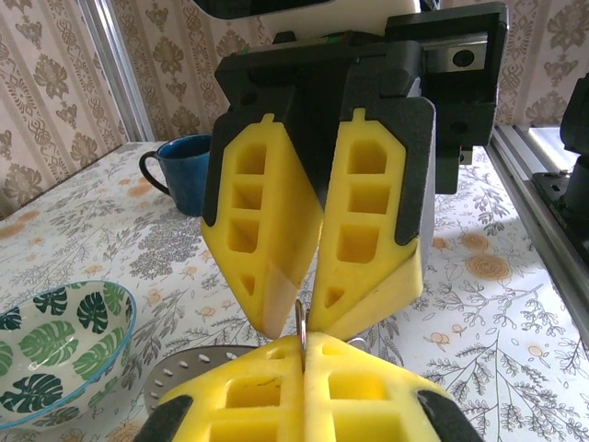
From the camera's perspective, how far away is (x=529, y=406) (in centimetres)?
23.2

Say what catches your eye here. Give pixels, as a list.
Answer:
- thin wire keyring (301,318)

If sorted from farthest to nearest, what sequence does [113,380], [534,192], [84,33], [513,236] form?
[84,33], [534,192], [513,236], [113,380]

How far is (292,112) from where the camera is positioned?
0.115 metres

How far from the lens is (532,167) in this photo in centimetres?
50.6

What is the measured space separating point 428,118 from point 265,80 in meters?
0.058

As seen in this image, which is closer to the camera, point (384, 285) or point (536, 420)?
point (384, 285)

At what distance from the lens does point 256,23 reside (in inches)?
25.19

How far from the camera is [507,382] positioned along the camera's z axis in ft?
0.812

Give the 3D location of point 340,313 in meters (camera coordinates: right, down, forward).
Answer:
(0.011, 0.024, 0.093)

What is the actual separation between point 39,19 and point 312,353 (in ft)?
2.512

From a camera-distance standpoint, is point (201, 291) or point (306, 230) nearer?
point (306, 230)

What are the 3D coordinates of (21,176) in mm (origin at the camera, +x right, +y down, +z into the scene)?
(-446, -73, 573)

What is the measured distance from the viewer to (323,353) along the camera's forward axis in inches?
3.19

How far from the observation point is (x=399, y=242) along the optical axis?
89 millimetres

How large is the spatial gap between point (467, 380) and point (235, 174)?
235 millimetres

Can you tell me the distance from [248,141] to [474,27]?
0.245 feet

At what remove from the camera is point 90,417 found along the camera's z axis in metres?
0.255
